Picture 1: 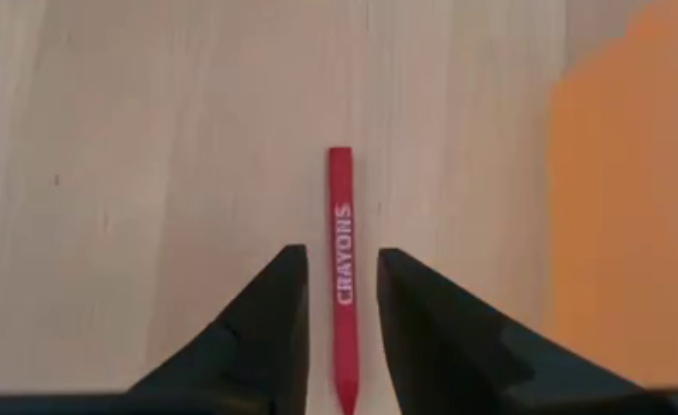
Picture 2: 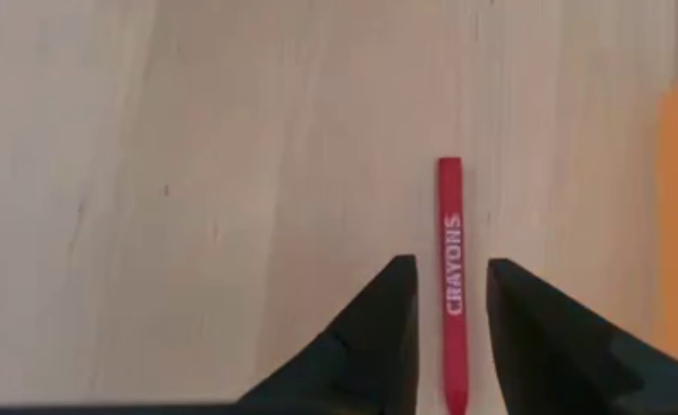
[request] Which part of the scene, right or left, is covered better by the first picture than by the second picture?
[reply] right
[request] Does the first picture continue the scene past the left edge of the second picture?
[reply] no
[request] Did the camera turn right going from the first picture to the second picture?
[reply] no
